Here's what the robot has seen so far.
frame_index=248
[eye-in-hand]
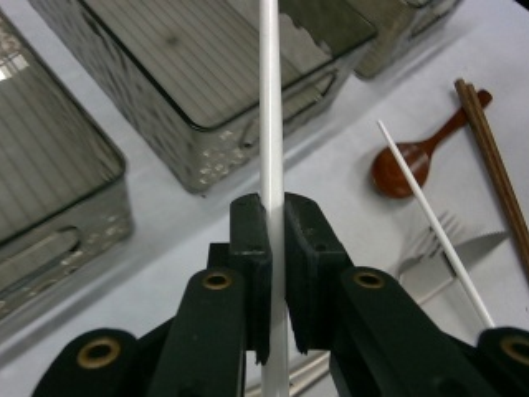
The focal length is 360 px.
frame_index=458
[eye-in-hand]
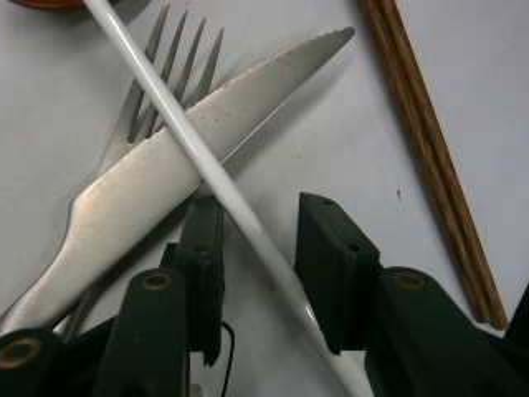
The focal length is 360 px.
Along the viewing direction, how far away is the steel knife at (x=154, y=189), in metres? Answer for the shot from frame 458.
0.097 m, roughly.
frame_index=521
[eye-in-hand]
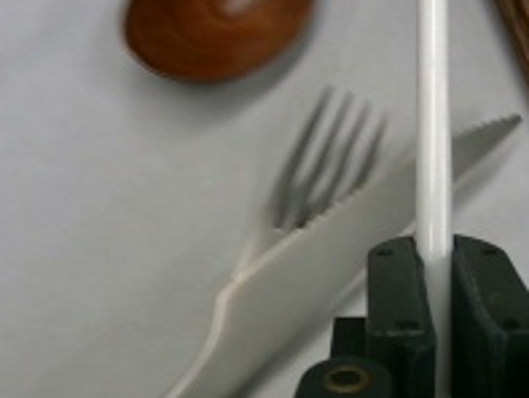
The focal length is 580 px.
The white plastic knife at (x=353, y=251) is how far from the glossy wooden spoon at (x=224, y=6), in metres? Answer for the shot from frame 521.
About 0.074 m, straight-line.
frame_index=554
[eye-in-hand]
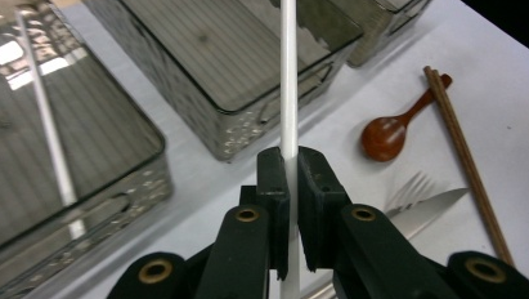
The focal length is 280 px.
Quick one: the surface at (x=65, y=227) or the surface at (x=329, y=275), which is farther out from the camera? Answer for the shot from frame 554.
The surface at (x=329, y=275).
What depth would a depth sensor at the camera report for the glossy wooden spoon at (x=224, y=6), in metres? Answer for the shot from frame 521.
It's roughly 0.165 m from the lens.
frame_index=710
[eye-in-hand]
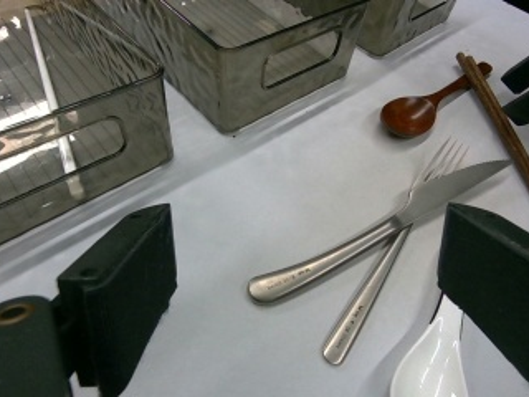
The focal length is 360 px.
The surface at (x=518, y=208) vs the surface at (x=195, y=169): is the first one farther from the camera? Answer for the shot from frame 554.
Yes.
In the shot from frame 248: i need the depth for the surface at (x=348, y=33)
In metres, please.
The surface at (x=348, y=33) sits about 0.258 m away.
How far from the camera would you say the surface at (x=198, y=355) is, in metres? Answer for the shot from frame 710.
It's roughly 0.195 m from the lens.
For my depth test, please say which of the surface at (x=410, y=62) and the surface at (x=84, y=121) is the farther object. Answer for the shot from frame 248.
The surface at (x=410, y=62) sits farther back.
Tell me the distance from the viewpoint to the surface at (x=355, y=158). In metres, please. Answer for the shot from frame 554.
0.270 m or so.
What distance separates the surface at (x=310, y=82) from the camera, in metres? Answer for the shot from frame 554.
The camera is 0.247 m from the surface at (x=310, y=82).
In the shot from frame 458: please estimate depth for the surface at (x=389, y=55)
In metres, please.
I'd estimate 0.129 m.
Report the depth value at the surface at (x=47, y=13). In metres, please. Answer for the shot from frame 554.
Around 0.278 m.
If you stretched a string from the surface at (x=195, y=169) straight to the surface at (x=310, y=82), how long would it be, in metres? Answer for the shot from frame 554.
That's roughly 0.125 m.
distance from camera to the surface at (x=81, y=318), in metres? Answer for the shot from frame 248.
It's 0.198 m away.
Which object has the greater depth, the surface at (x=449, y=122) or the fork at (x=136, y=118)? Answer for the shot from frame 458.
The surface at (x=449, y=122) is more distant.
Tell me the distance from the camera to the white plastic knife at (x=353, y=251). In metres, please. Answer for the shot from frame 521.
It's 0.148 m away.
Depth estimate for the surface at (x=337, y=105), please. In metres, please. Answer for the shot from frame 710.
Estimated at 0.323 m.
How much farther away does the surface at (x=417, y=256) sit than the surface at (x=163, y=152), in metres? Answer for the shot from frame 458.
The gap is 0.028 m.
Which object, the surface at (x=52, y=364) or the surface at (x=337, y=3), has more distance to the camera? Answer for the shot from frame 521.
Looks like the surface at (x=337, y=3).
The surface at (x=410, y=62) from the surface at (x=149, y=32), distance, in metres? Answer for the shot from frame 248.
Roughly 0.247 m in a straight line.
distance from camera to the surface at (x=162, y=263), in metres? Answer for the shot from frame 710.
Maybe 0.089 m.
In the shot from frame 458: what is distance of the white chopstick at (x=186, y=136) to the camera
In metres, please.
Close to 0.098 m.
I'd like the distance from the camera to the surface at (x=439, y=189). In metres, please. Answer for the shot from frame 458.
Depth: 0.127 m.
